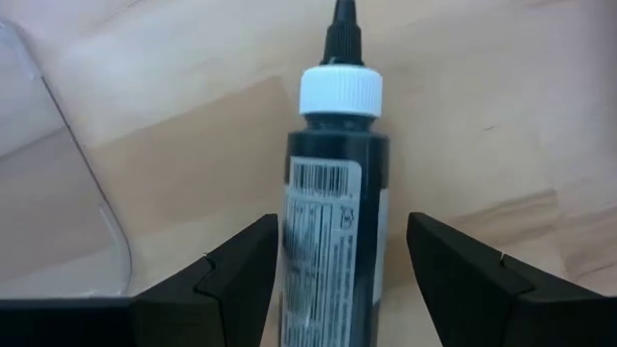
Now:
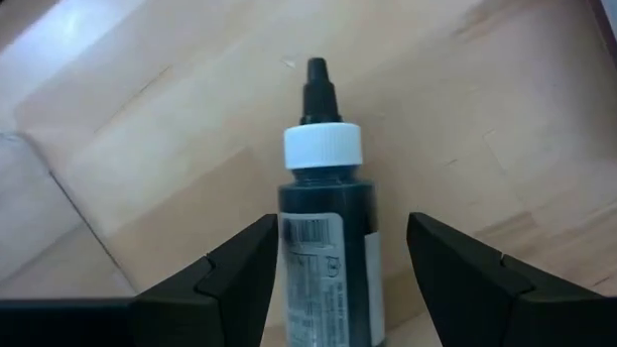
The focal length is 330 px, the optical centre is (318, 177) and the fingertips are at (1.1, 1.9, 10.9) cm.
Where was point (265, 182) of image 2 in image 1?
[285, 118]
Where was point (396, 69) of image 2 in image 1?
[444, 23]
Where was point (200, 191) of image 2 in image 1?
[211, 115]
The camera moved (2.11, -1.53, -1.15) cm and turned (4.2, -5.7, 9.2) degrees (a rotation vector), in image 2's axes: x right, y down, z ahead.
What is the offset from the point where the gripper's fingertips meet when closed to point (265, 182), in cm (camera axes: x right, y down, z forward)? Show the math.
Same point in image 1: (285, 118)
Lens distortion: small
With the camera's turn undone = (285, 118) rotated by (-4.2, 5.7, -9.2) degrees = (311, 146)
Disparity in x = 311 − 265 = 46 px
Pixels from centre = 311 − 318 = -7 px
Depth = (focal length × move right − pixels from centre × move ahead) / disparity = (330 × 2.11 − (-7) × (-1.15)) / 46 = (696.3 − 8.05) / 46 = 688.25 / 46 = 15.0 cm
Right of the camera = (x − centre x) × depth / focal length = (265 − 318) × 15.0 / 330 = -2.4 cm
Down from the camera = (y − centre y) × depth / focal length = (182 − 177) × 15.0 / 330 = 0.2 cm
Offset = (right, down, depth) − fingertips = (-2.4, 0.2, 15.0) − (1.1, 1.9, 10.9) = (-3.5, -1.7, 4.1) cm
Between the fingers? no
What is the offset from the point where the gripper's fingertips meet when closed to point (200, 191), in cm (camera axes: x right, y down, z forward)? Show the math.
Same point in image 1: (211, 115)
Lens distortion: small
With the camera's turn undone = (211, 115) rotated by (-4.2, 5.7, -9.2) degrees = (241, 156)
Disparity in x = 241 − 200 = 41 px
Pixels from centre = 241 − 318 = -77 px
Depth = (focal length × move right − pixels from centre × move ahead) / disparity = (330 × 2.11 − (-77) × (-1.15)) / 41 = (696.3 − 88.55) / 41 = 607.75 / 41 = 14.8 cm
Right of the camera = (x − centre x) × depth / focal length = (200 − 318) × 14.8 / 330 = -5.3 cm
Down from the camera = (y − centre y) × depth / focal length = (191 − 177) × 14.8 / 330 = 0.6 cm
Offset = (right, down, depth) − fingertips = (-5.3, 0.6, 14.8) − (1.1, 1.9, 10.9) = (-6.4, -1.3, 3.9) cm
Between the fingers? no
